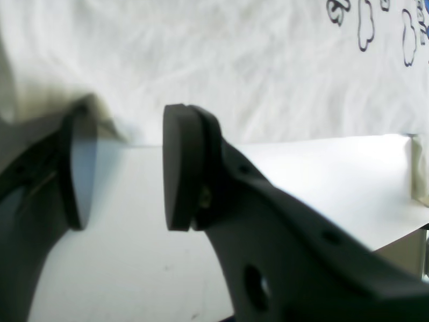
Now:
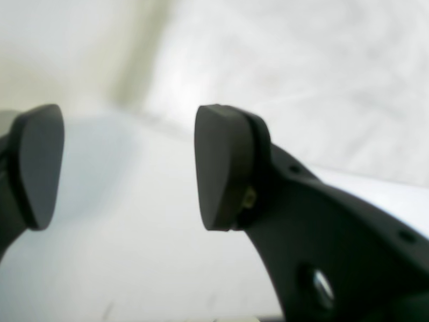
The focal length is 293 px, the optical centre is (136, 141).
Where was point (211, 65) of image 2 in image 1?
[60, 41]
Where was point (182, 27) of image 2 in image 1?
out of view
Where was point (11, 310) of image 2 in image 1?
out of view
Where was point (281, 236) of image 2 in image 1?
on the gripper
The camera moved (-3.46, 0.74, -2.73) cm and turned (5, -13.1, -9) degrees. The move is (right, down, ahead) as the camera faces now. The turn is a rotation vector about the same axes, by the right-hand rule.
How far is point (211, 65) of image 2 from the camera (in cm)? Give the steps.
Match in image 1: (60, 41)
Lens distortion: small
Without the rotation = (60, 41) rotated by (-5, 13.1, 9) degrees = (143, 66)
Disparity in x = 143 − 211 = -68 px
Pixels from centre = 143 − 136 = 7 px
Depth = (focal length × move right − pixels from centre × move ahead) / disparity = (293 × (-3.46) − 7 × (-2.73)) / (-68) = (-1013.78 − (-19.11)) / (-68) = -994.67 / (-68) = 14.6 cm
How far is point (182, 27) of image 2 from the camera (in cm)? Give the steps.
Match in image 1: out of view, so can't triangulate
Depth ≈ 14.2 cm
